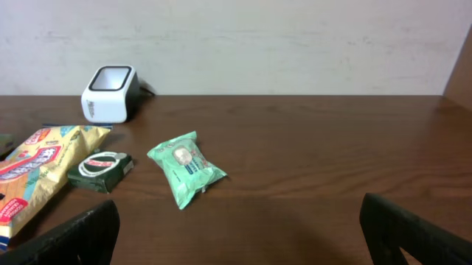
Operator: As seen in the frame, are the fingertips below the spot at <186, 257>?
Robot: No.
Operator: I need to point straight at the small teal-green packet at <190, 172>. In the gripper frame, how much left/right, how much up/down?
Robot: 59 mm to the left, then 110 mm down.
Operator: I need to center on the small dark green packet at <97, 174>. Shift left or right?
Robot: Left.
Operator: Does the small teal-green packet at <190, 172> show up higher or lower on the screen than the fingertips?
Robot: Higher.
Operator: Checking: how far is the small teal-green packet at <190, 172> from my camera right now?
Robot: 317 mm.
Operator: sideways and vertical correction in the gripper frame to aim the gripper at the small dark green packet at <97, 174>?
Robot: 187 mm to the left, then 117 mm down.
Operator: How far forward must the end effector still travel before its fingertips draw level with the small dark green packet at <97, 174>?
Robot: 198 mm.
